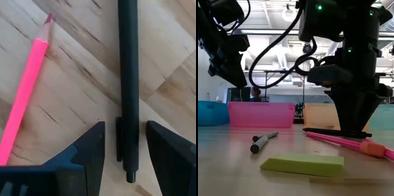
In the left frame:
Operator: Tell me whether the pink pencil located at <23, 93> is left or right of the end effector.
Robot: left
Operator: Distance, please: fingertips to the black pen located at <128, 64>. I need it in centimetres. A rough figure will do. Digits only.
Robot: 4
